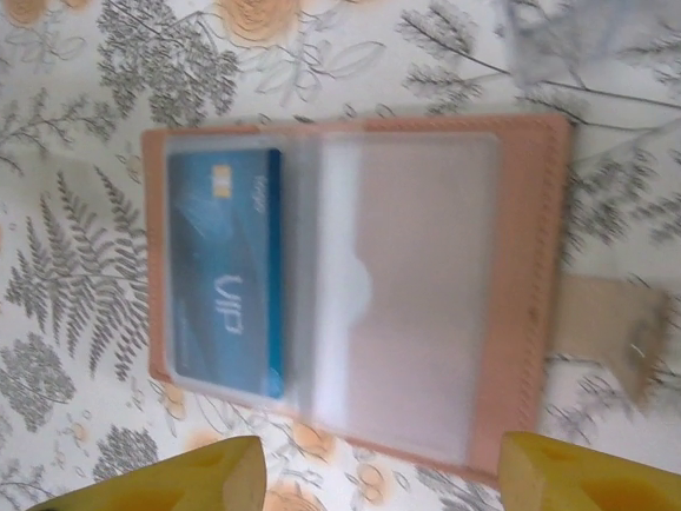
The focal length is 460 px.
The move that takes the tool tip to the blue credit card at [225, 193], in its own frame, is 2.1 inches left, 1.3 inches up and 3.5 inches forward.
